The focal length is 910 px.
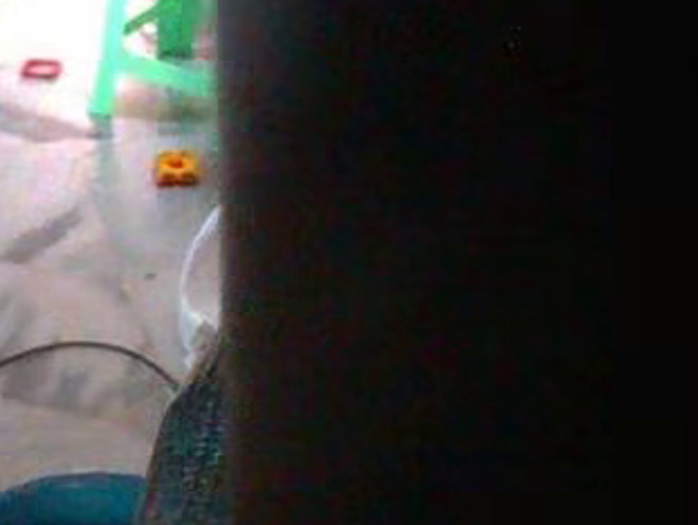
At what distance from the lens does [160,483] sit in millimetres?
72

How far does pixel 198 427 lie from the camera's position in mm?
76

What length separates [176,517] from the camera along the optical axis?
69 millimetres

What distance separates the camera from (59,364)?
1.13 metres

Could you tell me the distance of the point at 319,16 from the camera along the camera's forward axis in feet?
0.16

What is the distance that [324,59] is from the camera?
0.05 meters

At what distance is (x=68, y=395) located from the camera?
43.26 inches

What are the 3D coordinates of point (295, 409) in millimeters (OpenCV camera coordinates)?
(-3, 9, 56)

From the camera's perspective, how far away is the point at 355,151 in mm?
50

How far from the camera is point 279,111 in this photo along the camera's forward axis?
5.0 centimetres
